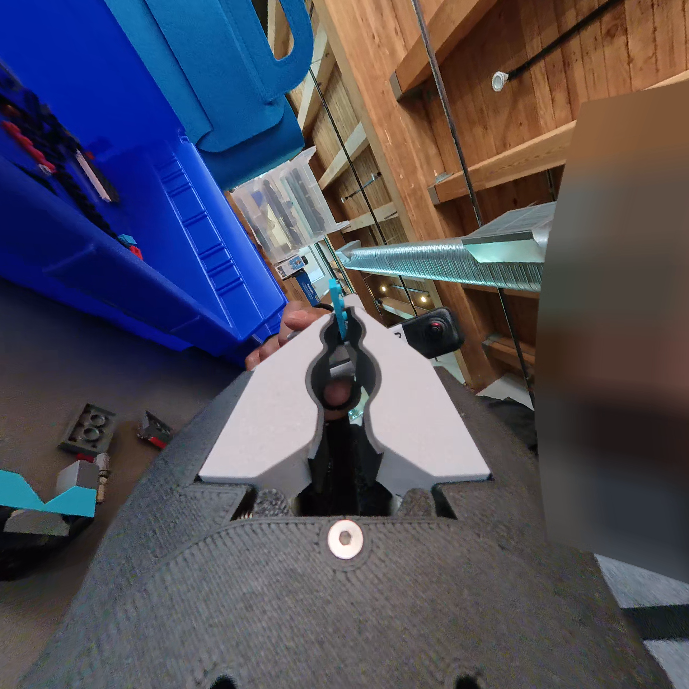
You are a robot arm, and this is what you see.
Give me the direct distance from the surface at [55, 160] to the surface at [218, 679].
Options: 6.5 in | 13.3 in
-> 13.3 in
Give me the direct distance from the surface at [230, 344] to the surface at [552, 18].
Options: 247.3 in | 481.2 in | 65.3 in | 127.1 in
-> 127.1 in
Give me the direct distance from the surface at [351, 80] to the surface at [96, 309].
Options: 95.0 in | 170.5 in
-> 170.5 in
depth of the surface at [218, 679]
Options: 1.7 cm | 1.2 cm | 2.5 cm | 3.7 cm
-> 3.7 cm
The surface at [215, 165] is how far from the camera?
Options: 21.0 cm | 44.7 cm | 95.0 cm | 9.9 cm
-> 44.7 cm
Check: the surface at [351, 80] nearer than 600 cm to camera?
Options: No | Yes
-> Yes
